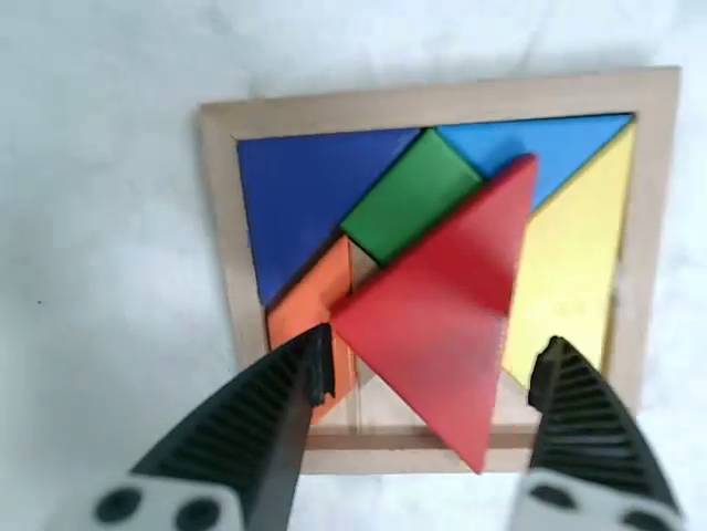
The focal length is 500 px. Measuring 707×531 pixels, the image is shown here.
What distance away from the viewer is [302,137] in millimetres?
129

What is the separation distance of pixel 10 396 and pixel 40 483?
4.0 centimetres

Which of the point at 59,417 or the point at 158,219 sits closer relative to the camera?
the point at 158,219

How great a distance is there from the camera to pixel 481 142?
12.9 cm

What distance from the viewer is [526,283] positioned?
0.14m

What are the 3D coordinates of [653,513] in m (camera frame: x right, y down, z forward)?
(0.042, 0.036, 0.073)

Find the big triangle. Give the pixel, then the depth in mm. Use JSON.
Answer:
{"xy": [293, 199], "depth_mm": 135}

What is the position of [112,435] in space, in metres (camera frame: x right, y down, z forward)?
(-0.089, 0.059, 0.176)

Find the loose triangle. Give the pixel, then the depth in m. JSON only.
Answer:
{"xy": [442, 300], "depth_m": 0.138}

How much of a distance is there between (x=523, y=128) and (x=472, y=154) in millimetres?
14

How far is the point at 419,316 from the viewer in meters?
0.14

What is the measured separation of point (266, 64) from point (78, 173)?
61 mm

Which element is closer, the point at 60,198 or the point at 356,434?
the point at 60,198

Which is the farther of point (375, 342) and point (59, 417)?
point (59, 417)

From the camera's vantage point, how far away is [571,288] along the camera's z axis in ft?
0.47

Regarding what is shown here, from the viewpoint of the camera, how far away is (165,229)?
0.14m

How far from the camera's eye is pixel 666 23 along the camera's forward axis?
0.397 feet

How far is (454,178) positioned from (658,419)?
0.11 m

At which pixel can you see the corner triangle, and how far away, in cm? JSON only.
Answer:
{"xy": [551, 144], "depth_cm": 12.9}

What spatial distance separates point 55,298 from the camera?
15.5 cm
